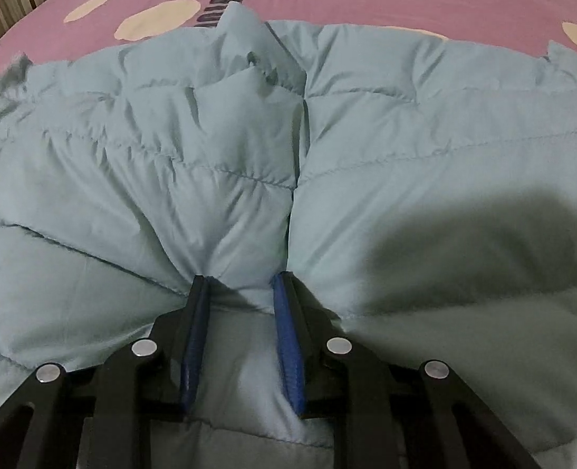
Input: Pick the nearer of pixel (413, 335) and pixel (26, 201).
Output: pixel (413, 335)
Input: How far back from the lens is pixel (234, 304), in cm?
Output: about 11.8 cm
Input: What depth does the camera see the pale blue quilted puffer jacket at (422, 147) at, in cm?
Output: about 12.5 cm
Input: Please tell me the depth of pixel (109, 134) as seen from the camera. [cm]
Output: about 14.1 cm
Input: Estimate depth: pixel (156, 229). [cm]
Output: about 12.2 cm
